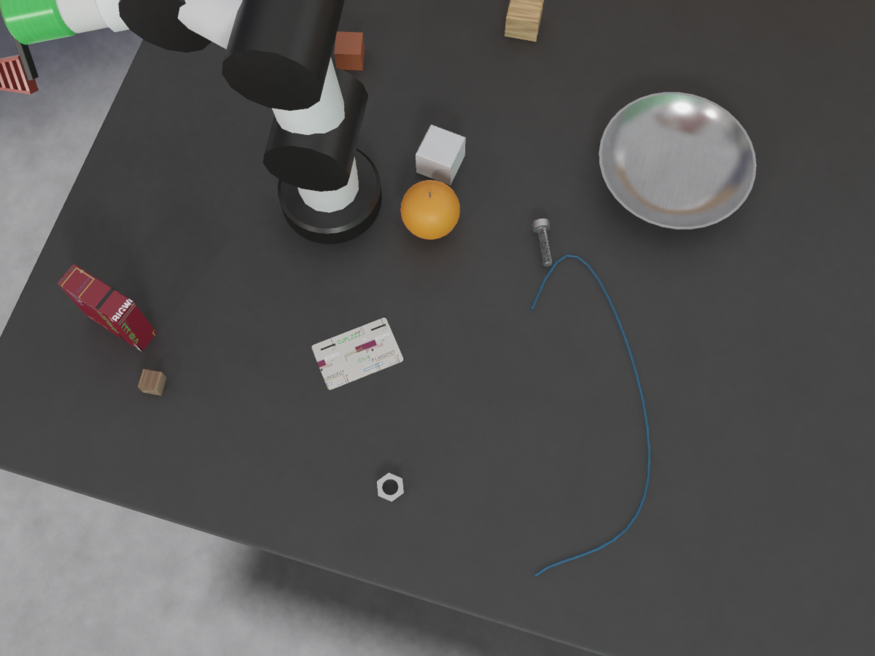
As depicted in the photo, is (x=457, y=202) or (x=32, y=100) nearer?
(x=457, y=202)

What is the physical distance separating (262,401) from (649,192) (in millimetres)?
488

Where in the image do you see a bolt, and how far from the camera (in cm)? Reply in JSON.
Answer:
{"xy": [542, 232], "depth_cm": 112.5}

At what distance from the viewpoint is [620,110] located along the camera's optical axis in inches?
45.57

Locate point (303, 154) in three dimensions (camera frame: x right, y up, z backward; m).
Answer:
(-0.127, 0.165, -0.969)

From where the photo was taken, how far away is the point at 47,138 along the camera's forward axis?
2009mm

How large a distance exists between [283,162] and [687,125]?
0.48 m

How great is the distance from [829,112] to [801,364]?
31.8 centimetres

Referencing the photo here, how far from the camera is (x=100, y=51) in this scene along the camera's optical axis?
2080 mm

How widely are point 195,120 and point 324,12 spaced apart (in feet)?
1.27

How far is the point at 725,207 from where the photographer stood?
3.696ft

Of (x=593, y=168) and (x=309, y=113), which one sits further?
(x=593, y=168)

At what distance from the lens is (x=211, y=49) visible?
4.028ft

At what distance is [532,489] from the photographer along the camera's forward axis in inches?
40.89

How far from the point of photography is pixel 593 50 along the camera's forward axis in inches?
48.21

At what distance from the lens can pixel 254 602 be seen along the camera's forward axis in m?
1.70

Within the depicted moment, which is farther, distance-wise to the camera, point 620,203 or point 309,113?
point 620,203

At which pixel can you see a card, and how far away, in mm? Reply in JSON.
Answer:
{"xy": [356, 353], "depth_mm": 1090}

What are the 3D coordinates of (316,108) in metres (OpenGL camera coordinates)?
(-0.110, 0.199, -0.929)
